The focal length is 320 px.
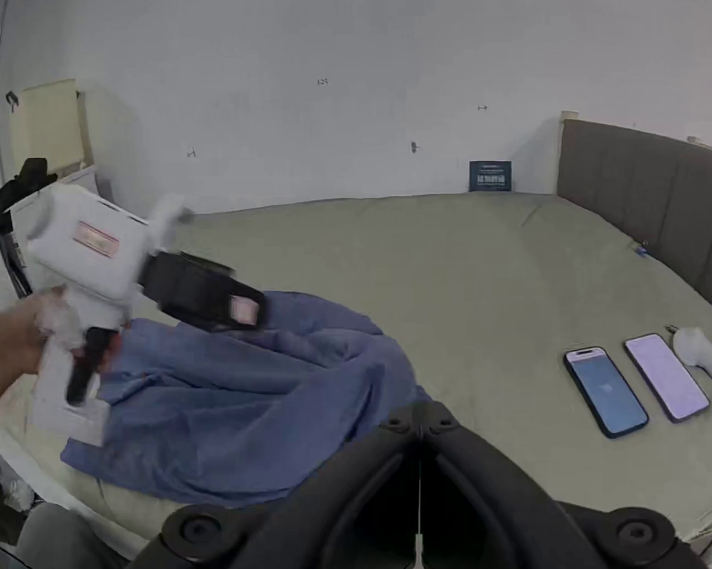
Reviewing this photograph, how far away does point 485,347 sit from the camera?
42.7cm

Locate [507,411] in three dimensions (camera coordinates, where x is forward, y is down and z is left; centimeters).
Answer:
(33.3, 15.8, -17.6)

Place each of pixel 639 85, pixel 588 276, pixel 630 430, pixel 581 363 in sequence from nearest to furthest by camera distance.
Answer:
pixel 630 430
pixel 581 363
pixel 588 276
pixel 639 85

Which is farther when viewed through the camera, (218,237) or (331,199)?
(331,199)

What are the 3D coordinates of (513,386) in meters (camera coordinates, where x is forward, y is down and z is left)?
(0.362, 0.137, -0.198)

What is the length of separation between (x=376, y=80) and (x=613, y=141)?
843 mm

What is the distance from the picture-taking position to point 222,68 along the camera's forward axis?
3.384ft

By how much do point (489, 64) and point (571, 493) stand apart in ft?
4.193

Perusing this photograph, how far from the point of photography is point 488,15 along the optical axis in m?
0.807

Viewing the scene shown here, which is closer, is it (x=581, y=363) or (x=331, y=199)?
(x=581, y=363)

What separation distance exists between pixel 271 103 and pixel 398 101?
0.499m

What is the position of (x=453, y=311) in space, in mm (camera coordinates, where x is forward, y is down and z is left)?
(507, 47, -161)

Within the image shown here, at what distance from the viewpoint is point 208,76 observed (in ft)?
3.448

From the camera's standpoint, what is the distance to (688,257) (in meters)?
0.375

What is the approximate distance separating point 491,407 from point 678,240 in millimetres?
549

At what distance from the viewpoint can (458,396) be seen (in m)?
0.367

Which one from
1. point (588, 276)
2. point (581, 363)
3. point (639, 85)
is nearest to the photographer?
point (581, 363)

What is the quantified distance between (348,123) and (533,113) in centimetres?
73.1

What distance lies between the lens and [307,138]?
1152 millimetres

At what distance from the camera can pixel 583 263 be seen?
0.541 m

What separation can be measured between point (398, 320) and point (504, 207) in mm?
641

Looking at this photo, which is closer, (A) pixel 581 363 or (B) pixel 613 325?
(A) pixel 581 363

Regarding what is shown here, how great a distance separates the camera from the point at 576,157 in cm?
82.9
